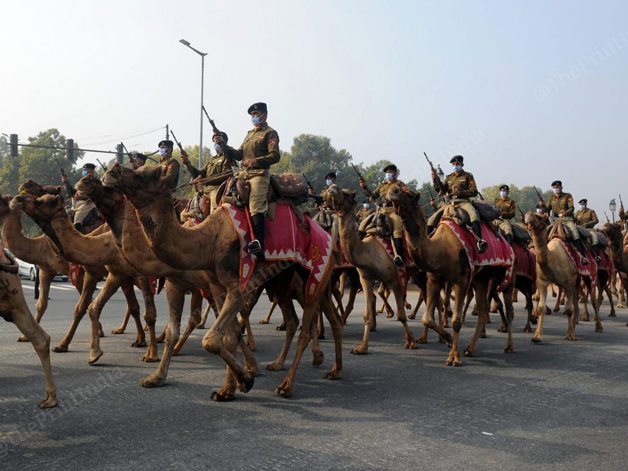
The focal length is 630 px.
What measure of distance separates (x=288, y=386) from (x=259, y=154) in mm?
3062

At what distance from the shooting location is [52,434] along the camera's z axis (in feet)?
19.8

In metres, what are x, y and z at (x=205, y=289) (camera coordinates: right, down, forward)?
(-1.59, 0.79, 9.28)

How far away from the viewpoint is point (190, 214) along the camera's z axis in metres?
9.83

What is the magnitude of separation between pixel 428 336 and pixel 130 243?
750cm

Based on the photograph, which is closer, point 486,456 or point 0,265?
point 486,456

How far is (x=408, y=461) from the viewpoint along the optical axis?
17.6 feet

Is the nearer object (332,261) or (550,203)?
(332,261)

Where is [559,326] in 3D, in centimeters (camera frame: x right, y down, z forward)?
(612, 226, 1556)

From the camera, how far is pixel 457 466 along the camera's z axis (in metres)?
5.26

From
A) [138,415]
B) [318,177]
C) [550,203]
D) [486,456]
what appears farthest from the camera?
[318,177]

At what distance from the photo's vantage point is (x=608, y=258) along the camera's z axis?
17.9 metres

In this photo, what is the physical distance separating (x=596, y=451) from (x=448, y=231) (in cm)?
570

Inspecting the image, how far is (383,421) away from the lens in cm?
662

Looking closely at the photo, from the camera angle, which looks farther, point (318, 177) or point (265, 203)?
point (318, 177)

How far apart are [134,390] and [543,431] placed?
4.78m

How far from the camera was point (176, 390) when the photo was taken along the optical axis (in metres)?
7.89

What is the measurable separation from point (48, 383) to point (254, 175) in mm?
3397

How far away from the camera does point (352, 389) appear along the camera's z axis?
813 centimetres

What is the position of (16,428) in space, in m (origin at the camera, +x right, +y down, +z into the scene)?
(-2.89, 1.88, 6.20)

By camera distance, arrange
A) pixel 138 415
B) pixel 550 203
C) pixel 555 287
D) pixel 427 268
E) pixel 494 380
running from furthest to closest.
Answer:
pixel 555 287
pixel 550 203
pixel 427 268
pixel 494 380
pixel 138 415

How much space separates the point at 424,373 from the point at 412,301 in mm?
15703

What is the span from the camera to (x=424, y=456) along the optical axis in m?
5.50
